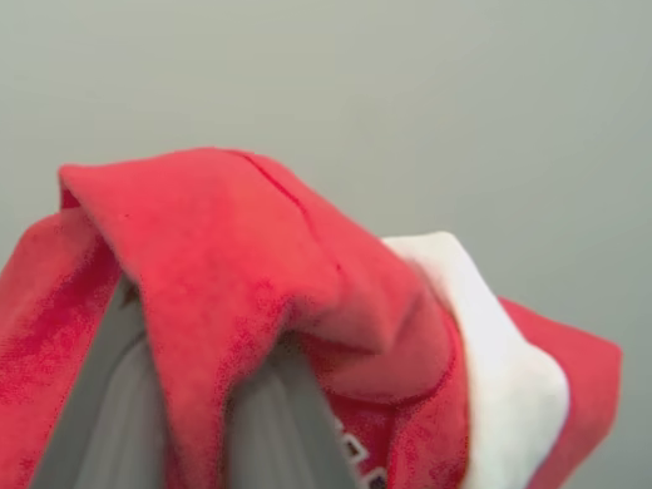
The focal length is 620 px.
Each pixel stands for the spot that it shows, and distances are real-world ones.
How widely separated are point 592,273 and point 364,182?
0.207 m

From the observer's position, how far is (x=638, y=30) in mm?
506

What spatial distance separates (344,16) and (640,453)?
1.633 ft

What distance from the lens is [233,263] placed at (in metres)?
0.086

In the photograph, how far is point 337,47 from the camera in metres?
0.538

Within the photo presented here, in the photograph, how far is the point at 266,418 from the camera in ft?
0.245

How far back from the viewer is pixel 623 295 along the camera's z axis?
612mm

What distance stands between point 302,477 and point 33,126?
25.60 inches

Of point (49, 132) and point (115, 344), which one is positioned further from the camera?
point (49, 132)

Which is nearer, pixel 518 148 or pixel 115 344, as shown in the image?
pixel 115 344

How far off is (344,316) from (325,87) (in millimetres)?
486

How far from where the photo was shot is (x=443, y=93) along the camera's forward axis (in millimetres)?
547

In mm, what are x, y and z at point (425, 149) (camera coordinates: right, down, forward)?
(86, -85, 574)

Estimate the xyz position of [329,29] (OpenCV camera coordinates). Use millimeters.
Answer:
(5, -185, 530)

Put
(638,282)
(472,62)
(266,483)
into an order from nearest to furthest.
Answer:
(266,483), (472,62), (638,282)

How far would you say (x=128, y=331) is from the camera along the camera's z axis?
0.083 m

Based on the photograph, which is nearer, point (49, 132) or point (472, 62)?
point (472, 62)

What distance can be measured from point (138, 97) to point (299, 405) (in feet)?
1.851

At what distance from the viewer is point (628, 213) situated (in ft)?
1.895

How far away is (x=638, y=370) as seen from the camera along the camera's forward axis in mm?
642

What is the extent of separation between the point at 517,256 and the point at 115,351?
1.851 feet

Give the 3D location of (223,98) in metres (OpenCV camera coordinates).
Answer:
(-0.094, -0.138, 0.573)

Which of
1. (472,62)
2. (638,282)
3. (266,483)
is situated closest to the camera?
(266,483)
